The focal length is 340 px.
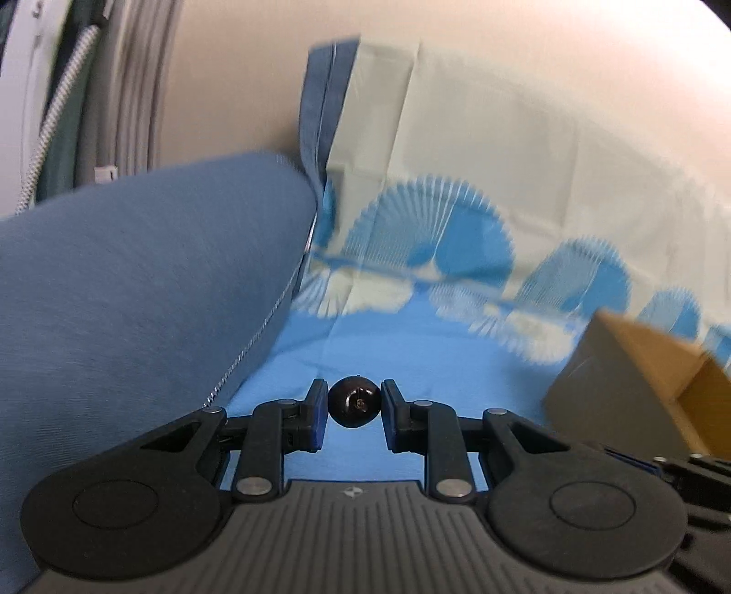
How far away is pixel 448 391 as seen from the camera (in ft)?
1.123

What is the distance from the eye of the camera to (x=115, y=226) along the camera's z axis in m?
0.156

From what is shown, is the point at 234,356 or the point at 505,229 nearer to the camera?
the point at 234,356

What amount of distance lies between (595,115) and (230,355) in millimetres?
683

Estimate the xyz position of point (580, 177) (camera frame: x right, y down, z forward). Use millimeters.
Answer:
(387, -220, 464)

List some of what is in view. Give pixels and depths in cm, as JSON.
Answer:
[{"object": "cardboard box", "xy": [616, 384], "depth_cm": 23.4}, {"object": "blue sheet", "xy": [392, 357], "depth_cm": 37.4}, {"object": "blue cushion", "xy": [137, 293], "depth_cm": 14.5}, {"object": "small dark round fruit", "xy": [354, 405], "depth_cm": 13.3}]

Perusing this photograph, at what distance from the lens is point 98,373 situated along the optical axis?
110 millimetres

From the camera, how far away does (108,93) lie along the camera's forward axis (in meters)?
0.377

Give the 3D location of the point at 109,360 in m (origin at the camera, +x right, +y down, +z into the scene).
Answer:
(-0.107, 0.024, 0.118)

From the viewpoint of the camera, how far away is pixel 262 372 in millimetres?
317

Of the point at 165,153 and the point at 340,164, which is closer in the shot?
the point at 340,164

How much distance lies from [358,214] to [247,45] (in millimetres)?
514

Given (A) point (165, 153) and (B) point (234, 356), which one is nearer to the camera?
(B) point (234, 356)

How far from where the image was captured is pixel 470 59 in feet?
1.425

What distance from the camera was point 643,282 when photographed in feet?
1.649

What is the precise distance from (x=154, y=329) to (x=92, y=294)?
0.038 metres

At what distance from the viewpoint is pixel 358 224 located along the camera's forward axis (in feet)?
1.648

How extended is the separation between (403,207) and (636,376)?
387mm
